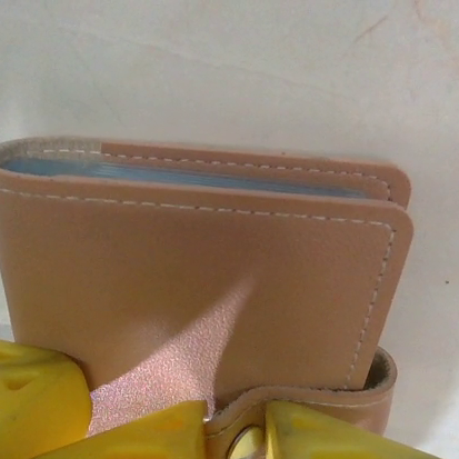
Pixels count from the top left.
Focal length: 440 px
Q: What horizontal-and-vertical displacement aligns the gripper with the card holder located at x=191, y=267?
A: 0.009 metres to the left, 0.038 metres up
